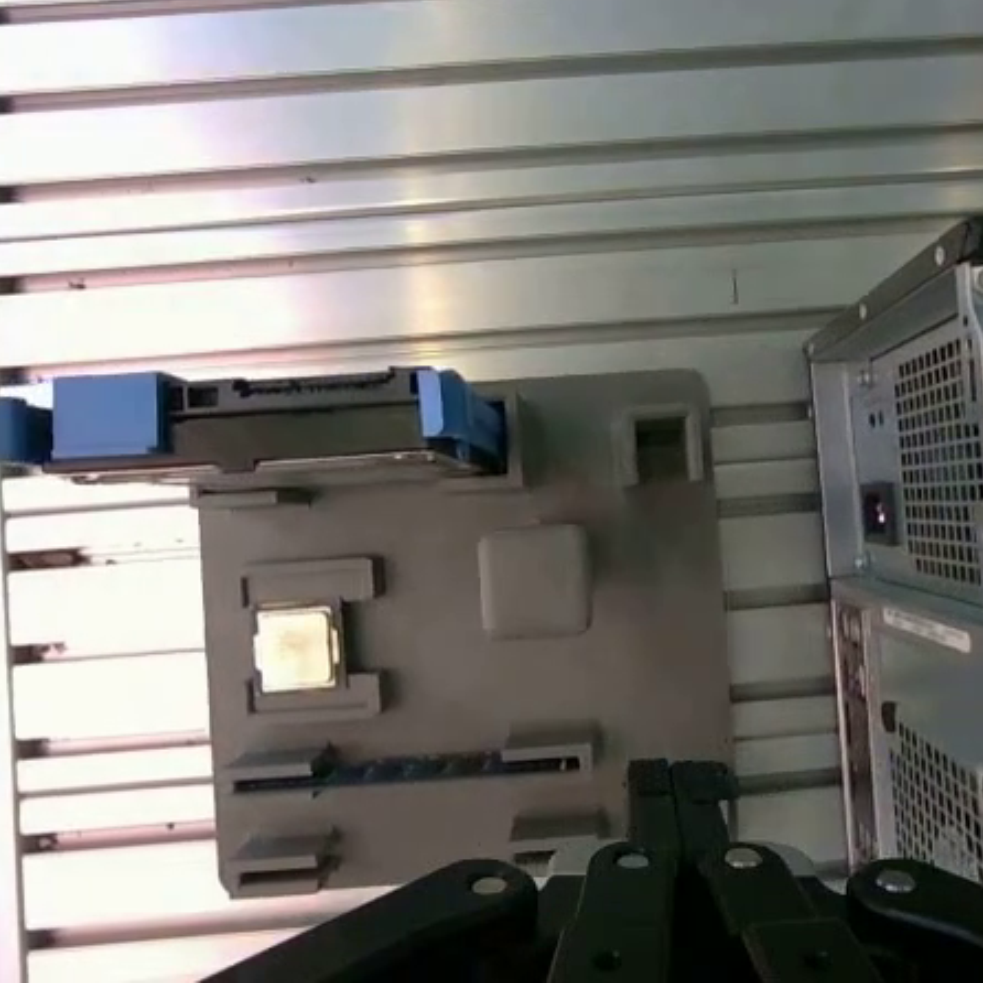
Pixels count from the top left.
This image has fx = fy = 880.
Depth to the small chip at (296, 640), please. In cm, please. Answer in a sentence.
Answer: From where the picture was taken, the small chip at (296, 640) is about 35.1 centimetres away.
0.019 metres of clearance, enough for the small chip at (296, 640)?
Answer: no
